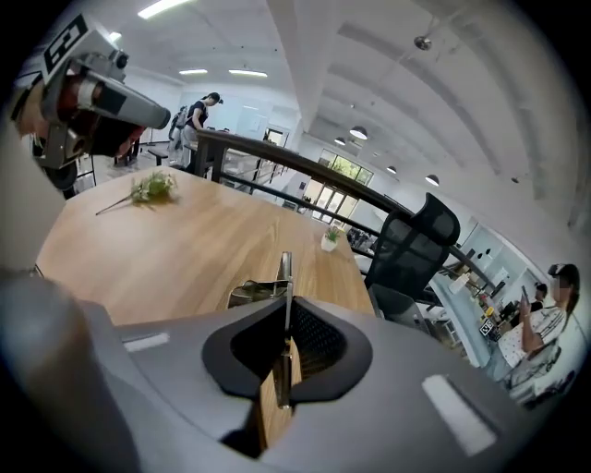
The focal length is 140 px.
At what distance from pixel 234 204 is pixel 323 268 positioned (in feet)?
1.455

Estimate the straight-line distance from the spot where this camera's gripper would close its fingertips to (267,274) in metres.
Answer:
0.251

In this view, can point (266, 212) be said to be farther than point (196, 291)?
Yes

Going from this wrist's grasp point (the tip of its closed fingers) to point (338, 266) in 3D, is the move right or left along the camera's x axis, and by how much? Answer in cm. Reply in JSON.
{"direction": "right", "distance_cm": 16.4}

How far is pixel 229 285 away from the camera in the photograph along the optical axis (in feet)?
0.917

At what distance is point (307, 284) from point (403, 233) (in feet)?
1.652

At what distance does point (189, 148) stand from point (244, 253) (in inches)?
73.89

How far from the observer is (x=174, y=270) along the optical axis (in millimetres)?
245

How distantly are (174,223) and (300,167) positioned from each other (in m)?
0.613

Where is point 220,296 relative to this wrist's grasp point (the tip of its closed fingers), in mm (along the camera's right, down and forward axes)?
(-144, 80, 144)

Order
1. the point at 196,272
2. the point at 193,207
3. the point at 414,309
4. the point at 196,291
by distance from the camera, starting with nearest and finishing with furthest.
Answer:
the point at 196,291, the point at 196,272, the point at 193,207, the point at 414,309

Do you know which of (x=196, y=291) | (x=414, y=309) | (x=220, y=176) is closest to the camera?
(x=196, y=291)

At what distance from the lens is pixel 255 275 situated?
0.327 metres

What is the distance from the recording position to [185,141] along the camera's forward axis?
5.316 ft

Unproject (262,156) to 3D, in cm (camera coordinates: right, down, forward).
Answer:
(-16.9, -40.0, 68.7)

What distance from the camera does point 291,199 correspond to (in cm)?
81.6

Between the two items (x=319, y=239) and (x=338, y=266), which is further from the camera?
(x=319, y=239)

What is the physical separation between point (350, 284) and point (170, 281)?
48.7 centimetres

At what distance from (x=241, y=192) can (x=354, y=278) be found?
2.140 ft

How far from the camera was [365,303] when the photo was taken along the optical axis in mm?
368

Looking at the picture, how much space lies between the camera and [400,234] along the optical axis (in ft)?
1.761

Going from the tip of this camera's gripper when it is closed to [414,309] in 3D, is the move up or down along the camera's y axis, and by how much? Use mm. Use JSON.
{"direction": "down", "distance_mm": 373}

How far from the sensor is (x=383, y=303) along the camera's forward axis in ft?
1.814

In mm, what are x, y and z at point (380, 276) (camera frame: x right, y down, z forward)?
(411, 217, 583)

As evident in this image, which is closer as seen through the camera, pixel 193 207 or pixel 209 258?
pixel 209 258

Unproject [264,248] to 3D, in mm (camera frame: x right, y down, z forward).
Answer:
(-91, 52, 420)

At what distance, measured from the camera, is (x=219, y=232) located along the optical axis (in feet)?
1.310
